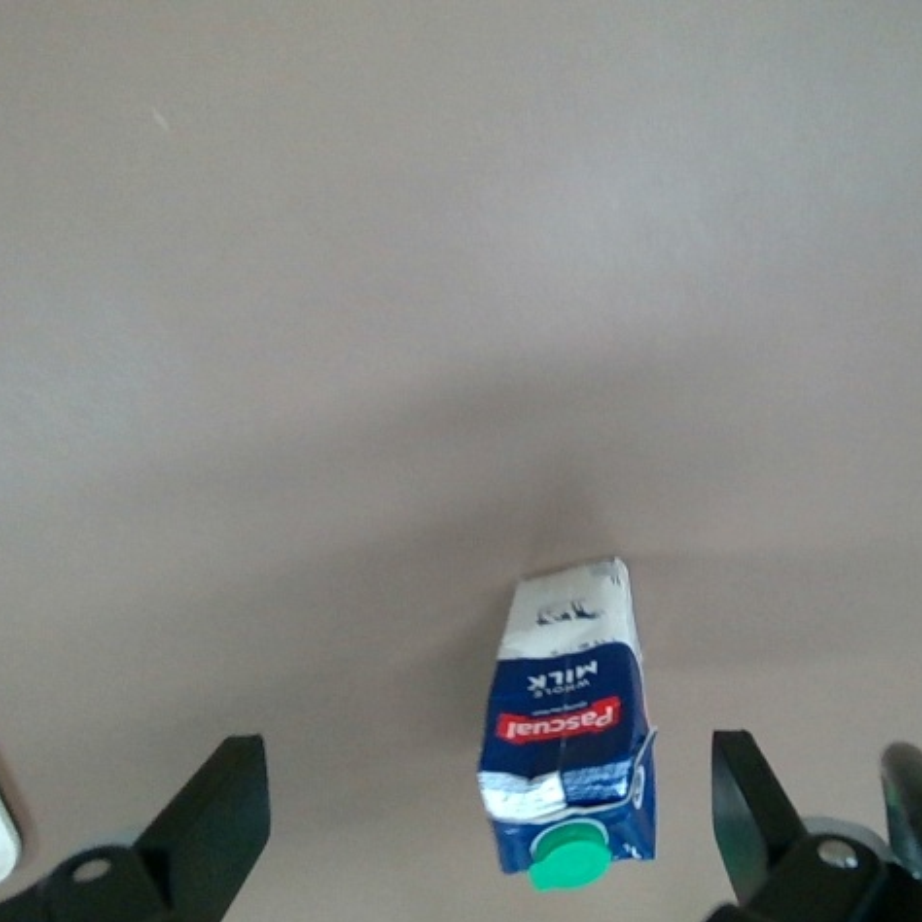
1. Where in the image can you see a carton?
570,751
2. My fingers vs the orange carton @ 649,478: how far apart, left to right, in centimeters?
No orange carton in this image
